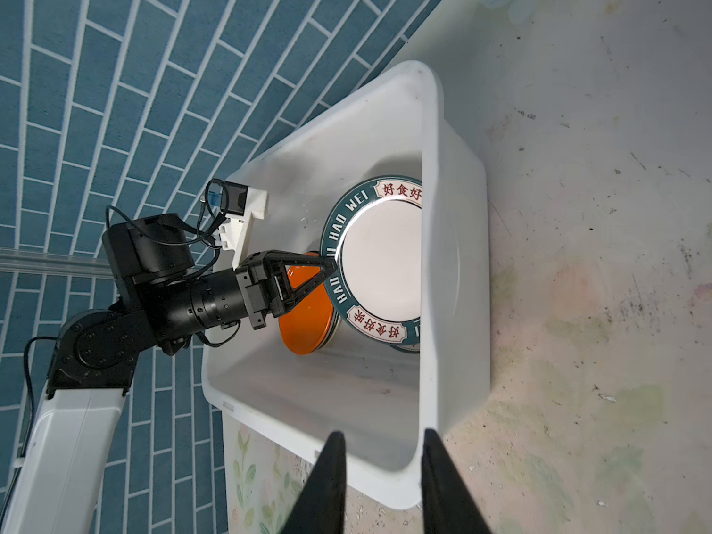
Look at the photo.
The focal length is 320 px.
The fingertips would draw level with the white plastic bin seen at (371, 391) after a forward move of 24.3 centimeters.
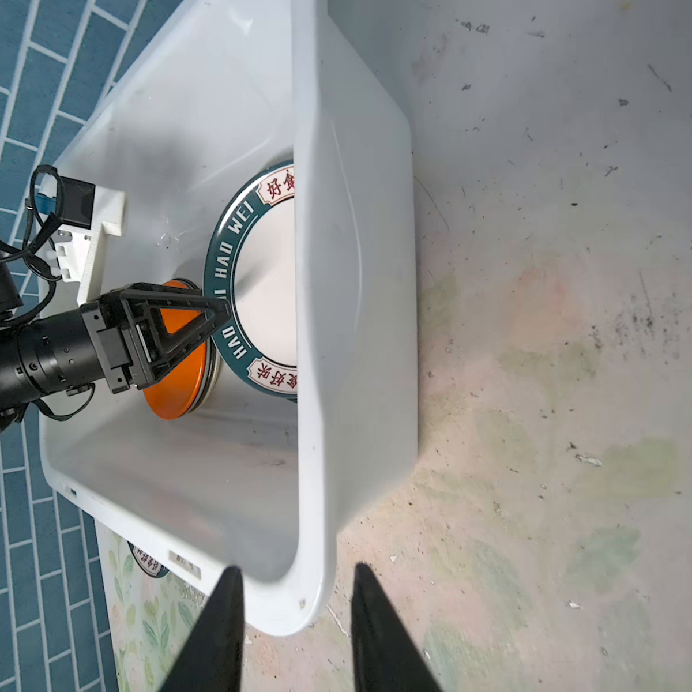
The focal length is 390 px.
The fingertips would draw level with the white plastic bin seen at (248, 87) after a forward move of 27.2 centimeters.
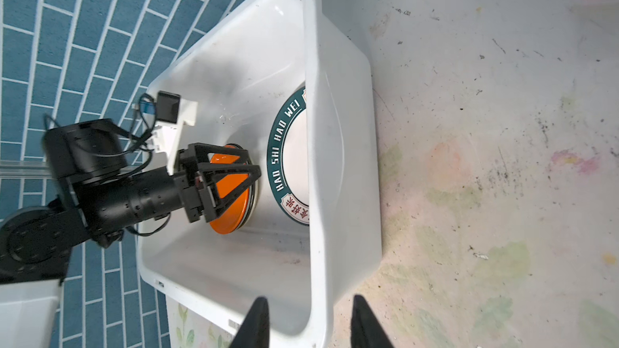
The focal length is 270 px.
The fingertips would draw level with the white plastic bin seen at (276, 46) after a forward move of 31.0 centimeters.
